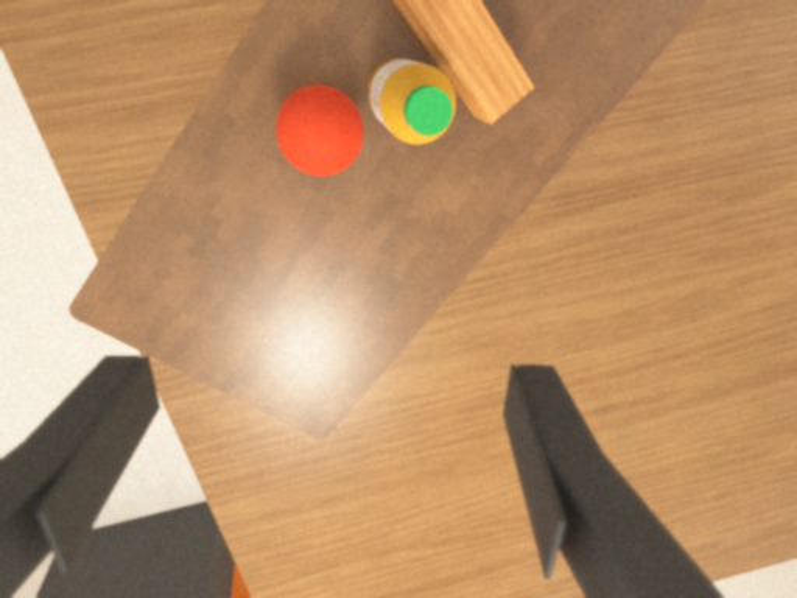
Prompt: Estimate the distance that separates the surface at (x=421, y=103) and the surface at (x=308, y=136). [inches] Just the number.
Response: 3.5

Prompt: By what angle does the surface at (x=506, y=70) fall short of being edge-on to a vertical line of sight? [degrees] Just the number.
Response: 90

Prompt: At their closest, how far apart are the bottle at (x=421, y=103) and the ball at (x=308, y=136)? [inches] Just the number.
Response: 0.5

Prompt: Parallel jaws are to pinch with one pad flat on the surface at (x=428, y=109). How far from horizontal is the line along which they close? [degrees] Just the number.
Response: 90

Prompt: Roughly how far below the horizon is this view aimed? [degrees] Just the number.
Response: 62

